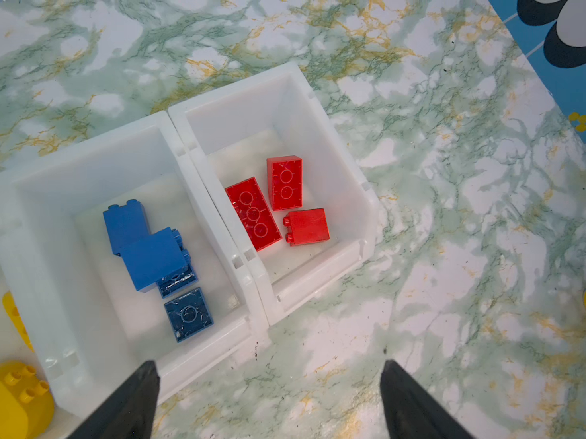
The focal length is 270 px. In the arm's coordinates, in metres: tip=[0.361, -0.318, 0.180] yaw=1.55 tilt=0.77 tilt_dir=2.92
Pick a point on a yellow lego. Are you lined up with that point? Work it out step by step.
Yellow lego: pixel (8, 396)
Spot straight below the gripper: (235, 337)
Offset right in the picture: about -0.153 m
Offset up in the picture: about -0.032 m
Picture right, in the arm's axes = (cos(yaw), sin(yaw)) = (cos(1.55), sin(1.55)) = (0.021, 1.000)
Picture up, in the arm's axes = (-sin(yaw), cos(yaw)) = (-1.000, 0.021)
Move = offset right * picture right + offset up * picture up = -0.153 * (0.021, 1.000) + (-0.032) * (-1.000, 0.021) = (0.029, -0.154) m
New position = tip + move = (0.361, -0.318) + (0.029, -0.154) = (0.390, -0.472) m
Length of the move = sqrt(0.029^2 + (-0.154)^2) = 0.157 m
Lined up (within 0.02 m)? 0.157 >= 0.02, so no
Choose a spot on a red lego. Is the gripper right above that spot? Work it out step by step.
Red lego: pixel (247, 199)
Spot straight below the gripper: (235, 337)
Offset right in the picture: about 0.012 m
Offset up in the picture: about 0.113 m
Picture right, in the arm's axes = (cos(yaw), sin(yaw)) = (cos(1.55), sin(1.55)) = (0.021, 1.000)
Picture up, in the arm's axes = (-sin(yaw), cos(yaw)) = (-1.000, 0.021)
Move = offset right * picture right + offset up * picture up = 0.012 * (0.021, 1.000) + 0.113 * (-1.000, 0.021) = (-0.113, 0.014) m
New position = tip + move = (0.361, -0.318) + (-0.113, 0.014) = (0.248, -0.304) m
Length of the move = sqrt((-0.113)^2 + 0.014^2) = 0.114 m
Lined up (within 0.02 m)? 0.114 >= 0.02, so no
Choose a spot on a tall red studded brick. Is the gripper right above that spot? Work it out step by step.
Tall red studded brick: pixel (284, 168)
Spot straight below the gripper: (235, 337)
Offset right in the picture: about 0.048 m
Offset up in the picture: about 0.147 m
Picture right, in the arm's axes = (cos(yaw), sin(yaw)) = (cos(1.55), sin(1.55)) = (0.021, 1.000)
Picture up, in the arm's axes = (-sin(yaw), cos(yaw)) = (-1.000, 0.021)
Move = offset right * picture right + offset up * picture up = 0.048 * (0.021, 1.000) + 0.147 * (-1.000, 0.021) = (-0.146, 0.051) m
New position = tip + move = (0.361, -0.318) + (-0.146, 0.051) = (0.215, -0.267) m
Length of the move = sqrt((-0.146)^2 + 0.051^2) = 0.155 m
Lined up (within 0.02 m)? 0.155 >= 0.02, so no
